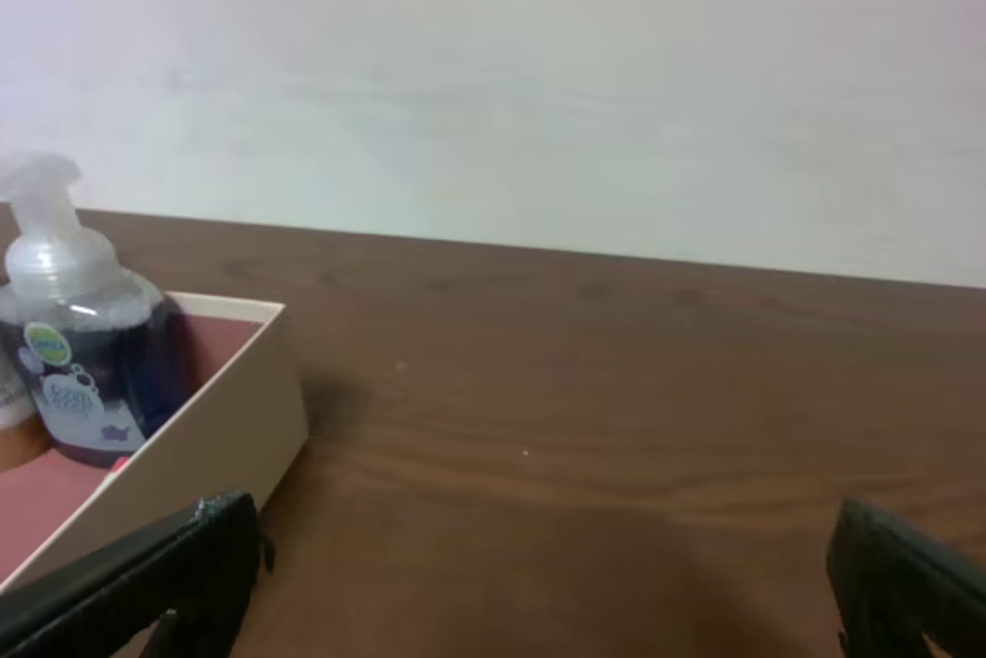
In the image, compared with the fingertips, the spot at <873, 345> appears higher.
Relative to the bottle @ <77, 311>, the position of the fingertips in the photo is lower.
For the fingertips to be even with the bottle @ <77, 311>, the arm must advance 17.5cm.
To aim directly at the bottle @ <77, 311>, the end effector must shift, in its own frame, down.
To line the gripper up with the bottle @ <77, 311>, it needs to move 21.2cm to the left.
